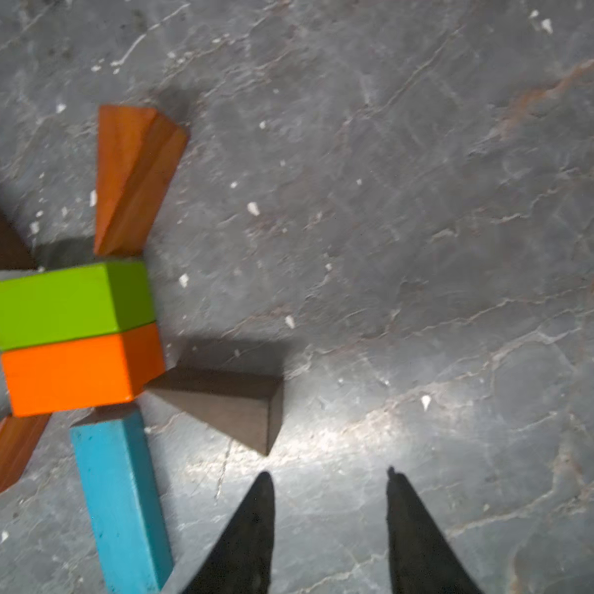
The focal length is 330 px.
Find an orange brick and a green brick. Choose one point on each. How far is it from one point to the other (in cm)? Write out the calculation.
Orange brick: at (90, 372), depth ≈ 15.0 cm
Green brick: at (83, 302), depth ≈ 14.7 cm
Offset in the image plane ≈ 3.0 cm
Depth offset = 15.0 − 14.7 = 0.3 cm
Straight-line distance = √(offset in the image plane² + depth offset²) = √(3.0² + 0.3²) = 3.0 cm
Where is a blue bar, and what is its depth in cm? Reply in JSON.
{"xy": [113, 459], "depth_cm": 16.9}
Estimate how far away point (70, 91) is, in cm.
16.8
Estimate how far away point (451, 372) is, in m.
0.167
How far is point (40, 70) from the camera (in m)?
0.168
